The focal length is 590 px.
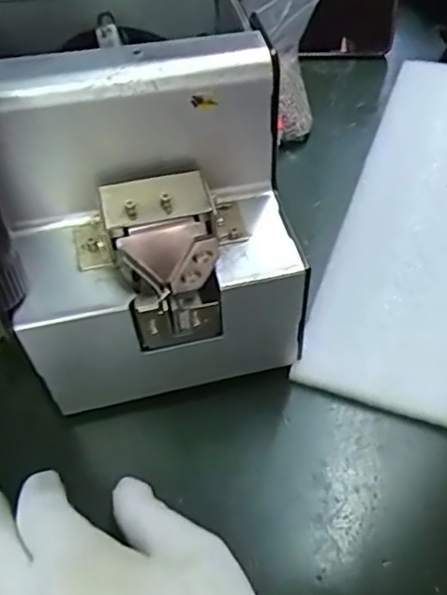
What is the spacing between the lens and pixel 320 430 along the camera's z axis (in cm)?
29.1

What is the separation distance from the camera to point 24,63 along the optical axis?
0.234 m

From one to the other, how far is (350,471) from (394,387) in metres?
0.050

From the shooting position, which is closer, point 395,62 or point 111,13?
point 111,13

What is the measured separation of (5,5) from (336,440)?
0.258 m

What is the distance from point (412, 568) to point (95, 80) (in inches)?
9.52

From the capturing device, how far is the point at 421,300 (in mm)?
326

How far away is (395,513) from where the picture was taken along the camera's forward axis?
0.870ft

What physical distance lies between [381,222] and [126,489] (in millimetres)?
221

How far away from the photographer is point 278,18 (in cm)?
38.6

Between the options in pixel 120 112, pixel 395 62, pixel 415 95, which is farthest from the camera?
pixel 395 62

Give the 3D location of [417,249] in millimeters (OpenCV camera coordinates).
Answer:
(119, -30, 351)

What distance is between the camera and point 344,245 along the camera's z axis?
1.156ft

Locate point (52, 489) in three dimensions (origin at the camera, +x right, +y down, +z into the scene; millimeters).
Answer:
(-70, 79, 247)

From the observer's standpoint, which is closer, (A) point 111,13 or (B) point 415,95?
(A) point 111,13

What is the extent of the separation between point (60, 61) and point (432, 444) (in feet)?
0.783

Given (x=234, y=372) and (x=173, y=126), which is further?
(x=234, y=372)

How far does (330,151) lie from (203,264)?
0.219 m

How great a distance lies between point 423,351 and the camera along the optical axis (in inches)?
11.97

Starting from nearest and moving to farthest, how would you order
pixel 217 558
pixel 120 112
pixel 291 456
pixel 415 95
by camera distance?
pixel 217 558
pixel 120 112
pixel 291 456
pixel 415 95

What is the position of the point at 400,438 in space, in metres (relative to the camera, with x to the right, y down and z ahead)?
(0.089, 0.071, 0.286)

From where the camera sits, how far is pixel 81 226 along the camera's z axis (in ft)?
0.884

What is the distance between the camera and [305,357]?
30.4 centimetres
